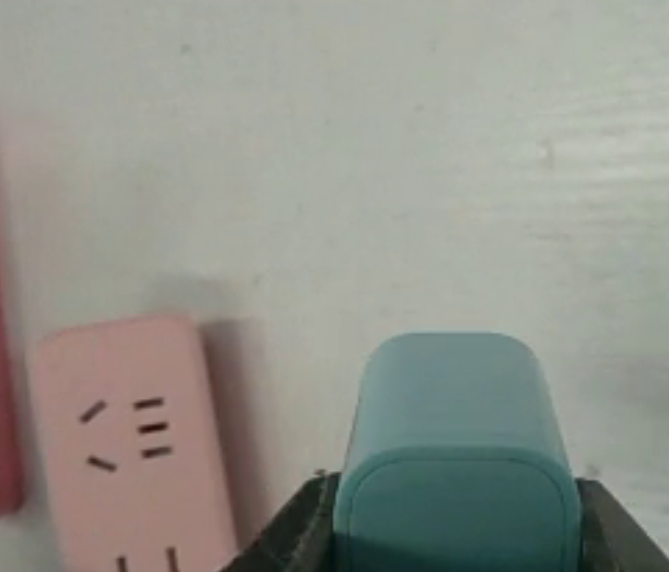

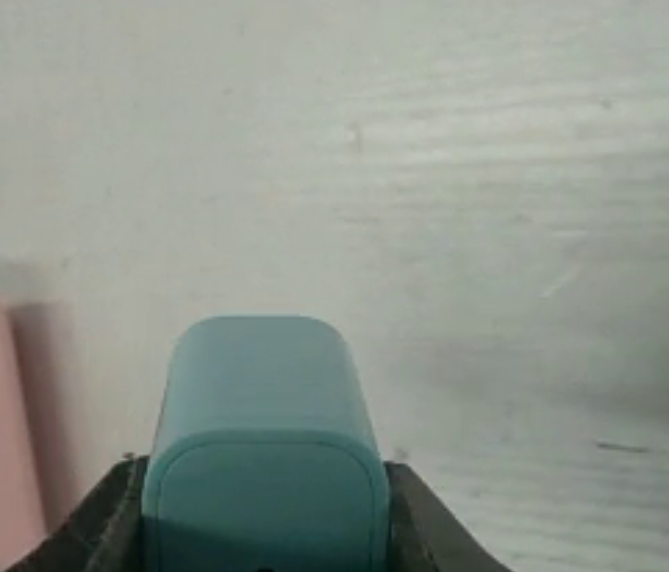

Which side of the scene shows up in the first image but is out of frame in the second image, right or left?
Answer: Left.
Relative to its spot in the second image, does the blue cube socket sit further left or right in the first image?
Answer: Right.
